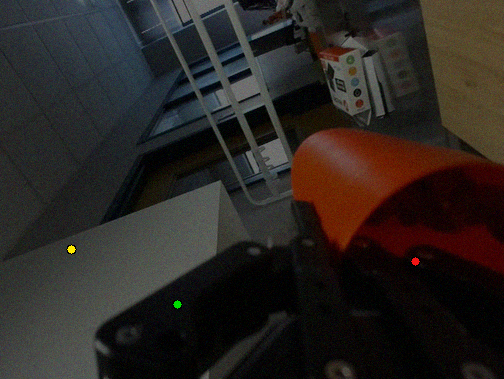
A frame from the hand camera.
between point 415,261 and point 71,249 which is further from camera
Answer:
point 71,249
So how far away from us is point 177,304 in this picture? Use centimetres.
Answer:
9.5
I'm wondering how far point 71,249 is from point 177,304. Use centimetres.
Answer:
119.8
